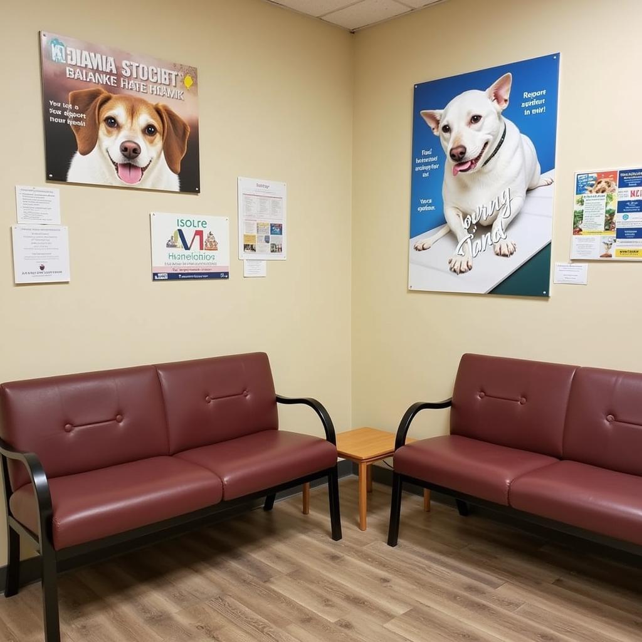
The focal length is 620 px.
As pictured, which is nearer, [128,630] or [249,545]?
[128,630]

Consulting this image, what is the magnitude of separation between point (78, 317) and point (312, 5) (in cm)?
218

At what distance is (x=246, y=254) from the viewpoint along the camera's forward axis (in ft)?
11.6

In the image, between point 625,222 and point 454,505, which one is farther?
point 454,505

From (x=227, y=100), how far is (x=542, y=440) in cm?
242

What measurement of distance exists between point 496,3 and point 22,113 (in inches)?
95.7

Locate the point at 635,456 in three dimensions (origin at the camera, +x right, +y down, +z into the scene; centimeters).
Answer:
(138, 59, 271)

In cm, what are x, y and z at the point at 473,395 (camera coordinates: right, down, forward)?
(82, 40, 331)

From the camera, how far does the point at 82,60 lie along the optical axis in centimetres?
281

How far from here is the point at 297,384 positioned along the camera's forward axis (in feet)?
12.7

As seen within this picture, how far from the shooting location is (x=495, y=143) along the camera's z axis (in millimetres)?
3352

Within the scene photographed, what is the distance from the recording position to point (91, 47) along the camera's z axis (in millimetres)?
2842

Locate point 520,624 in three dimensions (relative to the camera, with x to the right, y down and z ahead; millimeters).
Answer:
(782, 1191, 2428)

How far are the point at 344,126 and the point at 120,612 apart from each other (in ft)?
9.94

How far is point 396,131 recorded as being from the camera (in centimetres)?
381

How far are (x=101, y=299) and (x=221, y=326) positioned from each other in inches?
27.8

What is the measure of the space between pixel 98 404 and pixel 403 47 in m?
2.69

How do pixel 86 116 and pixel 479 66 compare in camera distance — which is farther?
pixel 479 66

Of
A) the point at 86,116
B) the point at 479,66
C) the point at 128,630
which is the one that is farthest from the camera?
the point at 479,66

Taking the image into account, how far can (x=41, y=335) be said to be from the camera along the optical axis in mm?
2799

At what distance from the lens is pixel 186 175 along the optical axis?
10.6ft

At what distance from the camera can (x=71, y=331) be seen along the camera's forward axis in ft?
9.47

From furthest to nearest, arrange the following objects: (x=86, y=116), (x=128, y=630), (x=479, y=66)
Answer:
1. (x=479, y=66)
2. (x=86, y=116)
3. (x=128, y=630)
